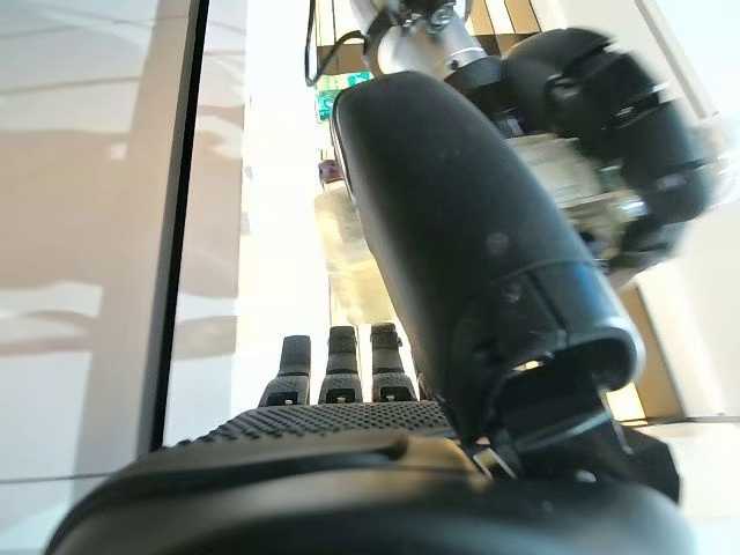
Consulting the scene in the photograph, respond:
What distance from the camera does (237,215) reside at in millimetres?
260

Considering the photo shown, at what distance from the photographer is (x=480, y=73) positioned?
0.21 metres

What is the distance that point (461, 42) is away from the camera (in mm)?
215

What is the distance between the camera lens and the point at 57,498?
23.0cm

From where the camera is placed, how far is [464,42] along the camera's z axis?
216 mm

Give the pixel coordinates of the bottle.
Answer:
(343, 250)

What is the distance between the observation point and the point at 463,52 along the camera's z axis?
21.4 cm
